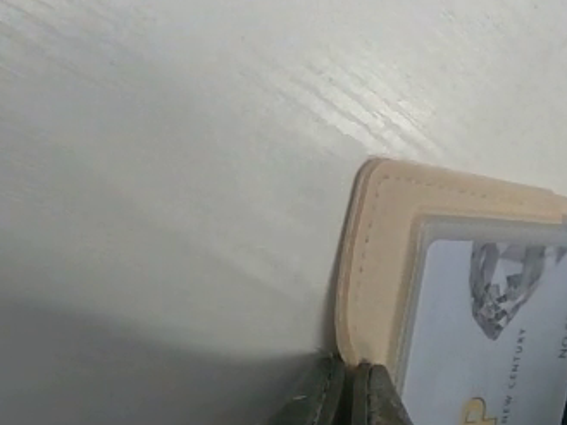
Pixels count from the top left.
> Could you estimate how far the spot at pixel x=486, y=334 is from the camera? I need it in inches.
6.6 in
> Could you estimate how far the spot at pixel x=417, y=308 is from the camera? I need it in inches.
6.1 in
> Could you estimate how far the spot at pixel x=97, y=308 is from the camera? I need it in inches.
4.8 in
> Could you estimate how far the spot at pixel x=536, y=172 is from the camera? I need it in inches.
6.5 in
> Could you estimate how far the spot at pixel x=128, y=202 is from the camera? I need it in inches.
4.7 in
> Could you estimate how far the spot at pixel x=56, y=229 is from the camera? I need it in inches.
4.6 in
